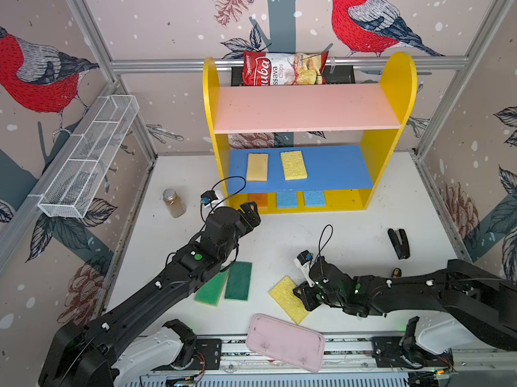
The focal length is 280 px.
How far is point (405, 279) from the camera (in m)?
0.558
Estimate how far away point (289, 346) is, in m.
0.734
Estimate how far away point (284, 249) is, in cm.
95.2
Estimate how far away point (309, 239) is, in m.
0.973
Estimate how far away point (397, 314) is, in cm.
81.0
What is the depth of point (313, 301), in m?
0.755
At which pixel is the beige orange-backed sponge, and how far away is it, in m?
(257, 170), 0.962 m
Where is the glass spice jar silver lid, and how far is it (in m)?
(176, 207), 0.980 m
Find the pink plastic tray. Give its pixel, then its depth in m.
(274, 339), 0.749 m
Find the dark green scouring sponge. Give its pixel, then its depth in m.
(239, 276), 0.869 m
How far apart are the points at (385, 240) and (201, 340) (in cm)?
65.6
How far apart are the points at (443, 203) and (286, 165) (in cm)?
66.2
